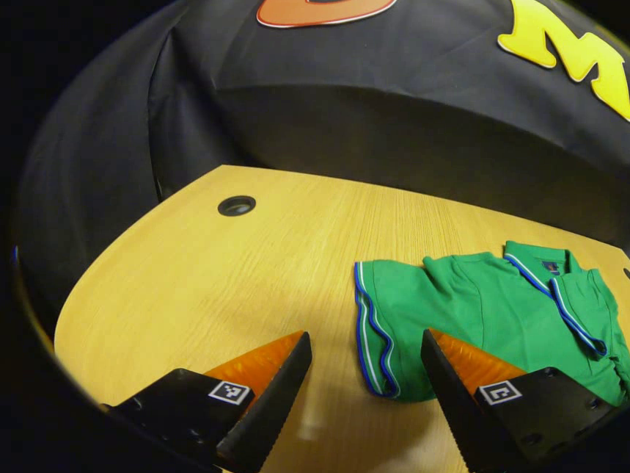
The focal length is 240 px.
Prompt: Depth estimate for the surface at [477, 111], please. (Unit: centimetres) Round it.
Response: 21 centimetres

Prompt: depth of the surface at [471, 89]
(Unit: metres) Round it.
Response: 0.19 metres

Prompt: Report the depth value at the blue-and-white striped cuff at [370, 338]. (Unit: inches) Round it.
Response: 6 inches

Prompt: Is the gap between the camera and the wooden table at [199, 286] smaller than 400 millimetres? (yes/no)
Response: Yes

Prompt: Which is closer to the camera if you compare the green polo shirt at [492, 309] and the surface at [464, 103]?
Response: The green polo shirt at [492, 309]

